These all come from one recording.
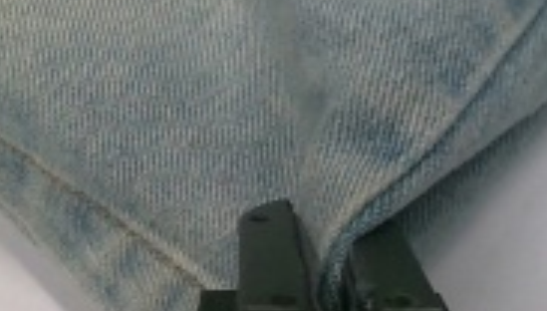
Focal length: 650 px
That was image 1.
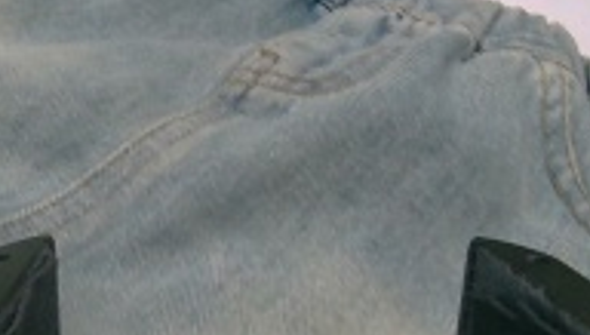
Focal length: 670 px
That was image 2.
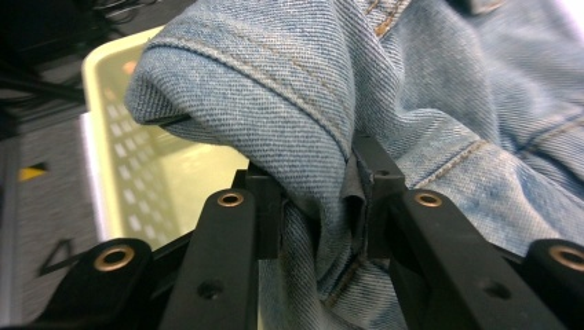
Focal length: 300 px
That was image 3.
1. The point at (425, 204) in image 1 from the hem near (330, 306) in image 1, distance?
4.1 cm
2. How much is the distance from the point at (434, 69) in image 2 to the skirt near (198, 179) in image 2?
9.2 cm
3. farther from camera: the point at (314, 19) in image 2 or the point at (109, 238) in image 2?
the point at (314, 19) in image 2
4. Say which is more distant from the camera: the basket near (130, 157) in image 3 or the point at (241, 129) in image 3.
the basket near (130, 157) in image 3
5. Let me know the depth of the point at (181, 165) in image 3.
23.9 cm
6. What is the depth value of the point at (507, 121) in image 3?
16.0 cm
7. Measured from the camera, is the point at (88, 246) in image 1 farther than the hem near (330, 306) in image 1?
yes
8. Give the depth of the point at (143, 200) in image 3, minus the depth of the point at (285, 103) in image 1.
4.7 cm
